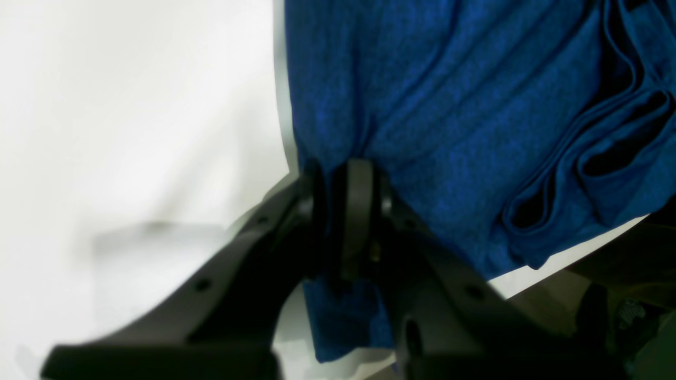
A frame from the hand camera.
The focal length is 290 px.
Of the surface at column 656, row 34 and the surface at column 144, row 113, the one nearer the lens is the surface at column 144, row 113.
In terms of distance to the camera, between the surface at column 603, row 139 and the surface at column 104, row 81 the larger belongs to the surface at column 603, row 139.
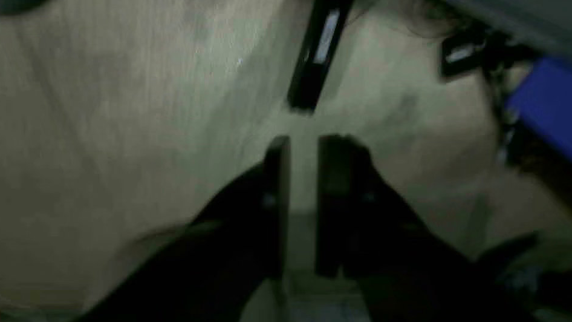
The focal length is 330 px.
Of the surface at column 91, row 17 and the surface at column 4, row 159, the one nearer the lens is the surface at column 91, row 17.
